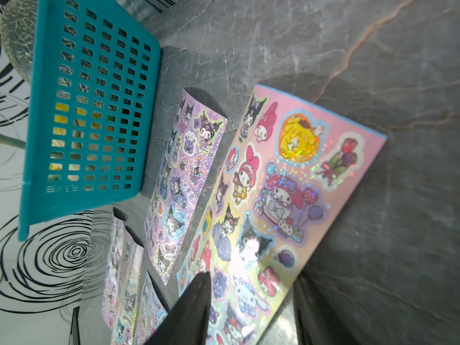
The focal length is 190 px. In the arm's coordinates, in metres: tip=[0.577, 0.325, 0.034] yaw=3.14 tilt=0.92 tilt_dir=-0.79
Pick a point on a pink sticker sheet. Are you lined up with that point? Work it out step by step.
Pink sticker sheet: pixel (198, 129)
Where the gripper would land if lowered vertically: (268, 274)
Offset right in the image: about -0.074 m
Offset up in the image: about 0.093 m
Image right, in the arm's axes = (cos(yaw), sin(yaw)) = (cos(3.14), sin(3.14)) = (-1.000, 0.002)
Image up, in the arm's axes = (-sin(yaw), cos(yaw)) = (-0.002, -1.000)
Move = offset right * image right + offset up * image up = -0.074 * (-1.000, 0.002) + 0.093 * (-0.002, -1.000) = (0.074, -0.093) m
Goal = tip + move = (0.577, 0.325) + (0.074, -0.093) = (0.651, 0.232) m
Distance to move = sqrt(0.074^2 + (-0.093)^2) = 0.119 m
Lined up (within 0.02 m)? 0.119 >= 0.02, so no
